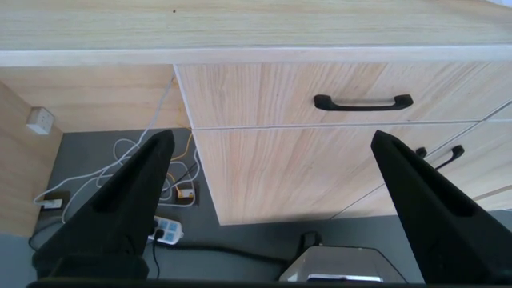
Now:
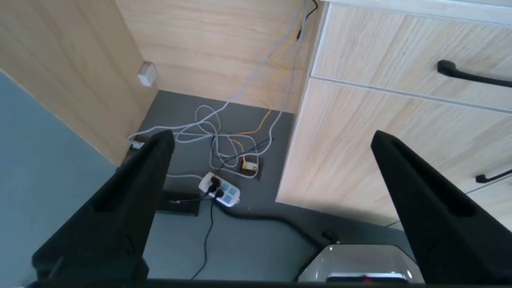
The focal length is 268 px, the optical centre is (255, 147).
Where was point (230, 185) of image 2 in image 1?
[168, 221]
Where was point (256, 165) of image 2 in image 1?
[192, 190]
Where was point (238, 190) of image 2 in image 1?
[178, 224]
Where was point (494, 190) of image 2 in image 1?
hidden
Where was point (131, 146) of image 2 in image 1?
[42, 207]
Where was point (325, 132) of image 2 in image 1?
[235, 168]
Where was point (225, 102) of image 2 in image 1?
[143, 131]
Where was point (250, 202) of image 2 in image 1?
[194, 232]
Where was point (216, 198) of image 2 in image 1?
[157, 239]
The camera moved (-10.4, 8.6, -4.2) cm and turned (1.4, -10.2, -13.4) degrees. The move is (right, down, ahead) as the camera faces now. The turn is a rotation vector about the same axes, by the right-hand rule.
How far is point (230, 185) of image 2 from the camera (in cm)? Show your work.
Match in image 1: (168, 221)
Lens distortion: small
Without the rotation = (168, 221) rotated by (-1.4, 10.2, 13.4) degrees = (203, 209)
Parallax in x = 203 - 230 = -27 px
Pixels from centre = 203 - 255 = -52 px
Depth = (focal length * move right - pixels from centre * move ahead) / parallax = (268 * (-10.4) - (-52) * (-4.2)) / (-27) = (-2787.2 - 218.4) / (-27) = -3005.6 / (-27) = 111.3 cm
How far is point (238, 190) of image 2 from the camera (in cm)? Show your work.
Match in image 1: (178, 224)
Lens distortion: small
Without the rotation = (178, 224) rotated by (-1.4, 10.2, 13.4) degrees = (211, 214)
Parallax in x = 211 - 238 = -27 px
Pixels from centre = 211 - 255 = -44 px
Depth = (focal length * move right - pixels from centre * move ahead) / parallax = (268 * (-10.4) - (-44) * (-4.2)) / (-27) = (-2787.2 - 184.8) / (-27) = -2972 / (-27) = 110.1 cm
